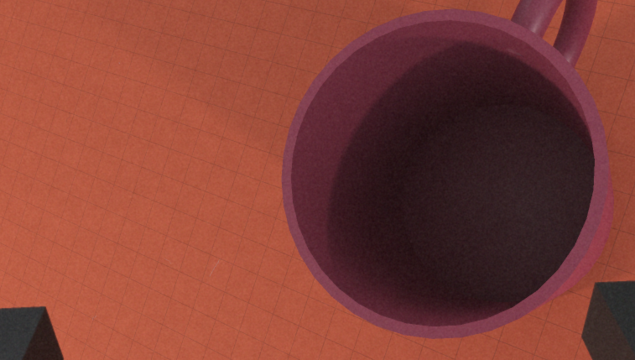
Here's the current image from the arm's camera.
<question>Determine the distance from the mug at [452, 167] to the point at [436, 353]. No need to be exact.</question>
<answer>0.08 meters</answer>
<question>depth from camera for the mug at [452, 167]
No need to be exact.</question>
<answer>0.28 meters</answer>
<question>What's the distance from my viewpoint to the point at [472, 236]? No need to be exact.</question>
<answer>0.27 meters</answer>
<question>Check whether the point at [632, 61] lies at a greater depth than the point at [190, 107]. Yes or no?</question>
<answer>No</answer>
